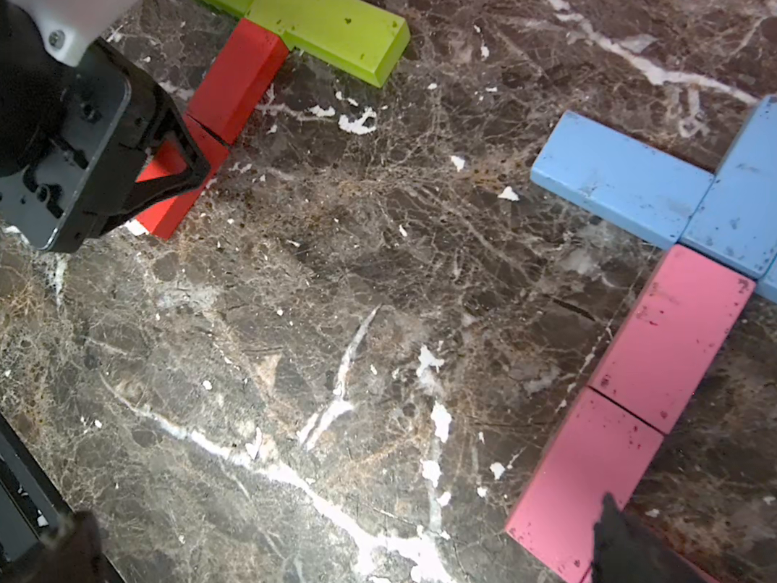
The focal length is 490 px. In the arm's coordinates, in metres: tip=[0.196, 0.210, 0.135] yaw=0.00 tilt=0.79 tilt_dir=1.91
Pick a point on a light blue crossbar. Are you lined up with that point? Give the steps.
Light blue crossbar: at (767, 187)
Spot straight below the gripper: (437, 461)
Error right in the image ≈ 0.127 m
Error up in the image ≈ 0.096 m
Image right, in the arm's axes = (cos(yaw), sin(yaw)) = (cos(0.00), sin(0.00)) = (1.000, 0.000)
Image up, in the arm's axes = (-sin(yaw), cos(yaw)) = (0.000, 1.000)
Move = error right · image right + error up · image up = 0.127 · (1.000, 0.000) + 0.096 · (0.000, 1.000) = (0.127, 0.096) m
Target = tip + move = (0.196, 0.210) + (0.127, 0.096) = (0.323, 0.306) m
Length of the move = √(0.127² + 0.096²) = 0.159 m
Lined up (within 0.02 m)? 0.159 ≥ 0.02, so no
